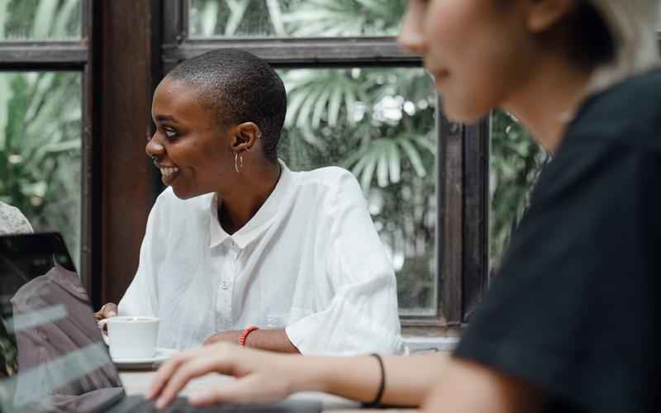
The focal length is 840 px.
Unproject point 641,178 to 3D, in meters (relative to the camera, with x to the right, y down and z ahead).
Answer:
(0.18, -0.02, 0.49)

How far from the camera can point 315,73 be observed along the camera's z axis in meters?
2.25

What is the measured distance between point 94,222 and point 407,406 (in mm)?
1519

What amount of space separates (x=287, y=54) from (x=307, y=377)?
1.51 metres

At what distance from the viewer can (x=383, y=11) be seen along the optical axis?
87.5 inches

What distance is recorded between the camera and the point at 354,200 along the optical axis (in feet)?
5.38

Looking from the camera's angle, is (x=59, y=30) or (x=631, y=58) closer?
(x=631, y=58)

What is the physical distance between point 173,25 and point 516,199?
3.36 ft

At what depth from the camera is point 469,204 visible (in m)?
2.19

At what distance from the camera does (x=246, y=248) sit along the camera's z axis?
1661 mm

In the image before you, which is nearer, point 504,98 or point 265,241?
point 504,98

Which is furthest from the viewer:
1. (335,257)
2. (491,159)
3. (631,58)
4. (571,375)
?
(491,159)

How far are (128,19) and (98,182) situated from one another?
437 mm

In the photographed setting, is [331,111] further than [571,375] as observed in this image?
Yes

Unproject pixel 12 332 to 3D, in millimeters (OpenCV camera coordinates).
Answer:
(-330, 131, 876)

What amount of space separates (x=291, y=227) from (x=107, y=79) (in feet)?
2.73

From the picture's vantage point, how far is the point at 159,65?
224 centimetres

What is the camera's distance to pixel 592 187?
19.7 inches

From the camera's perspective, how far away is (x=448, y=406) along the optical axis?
545mm

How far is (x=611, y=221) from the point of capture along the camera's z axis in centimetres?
49

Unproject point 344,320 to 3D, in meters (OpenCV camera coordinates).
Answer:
(0.02, 0.18, 1.36)

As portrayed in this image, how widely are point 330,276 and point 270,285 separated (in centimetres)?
17

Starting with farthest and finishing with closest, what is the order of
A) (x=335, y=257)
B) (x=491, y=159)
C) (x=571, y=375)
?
(x=491, y=159) > (x=335, y=257) > (x=571, y=375)
